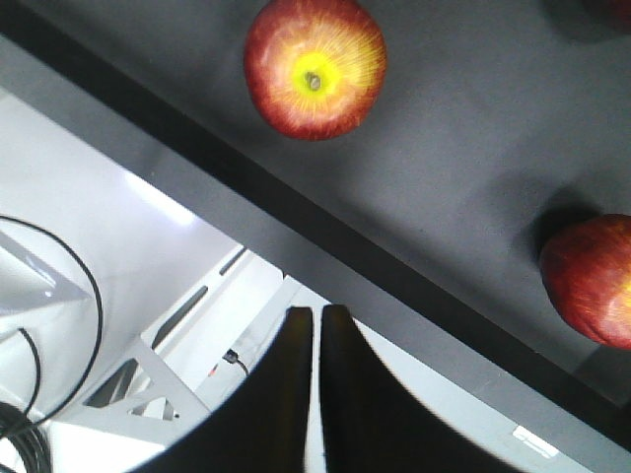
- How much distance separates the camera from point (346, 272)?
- 27.2 cm
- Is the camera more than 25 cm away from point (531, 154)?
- yes
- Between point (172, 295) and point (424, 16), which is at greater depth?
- point (172, 295)
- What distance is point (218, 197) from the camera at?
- 26.1 cm
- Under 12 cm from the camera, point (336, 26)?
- no
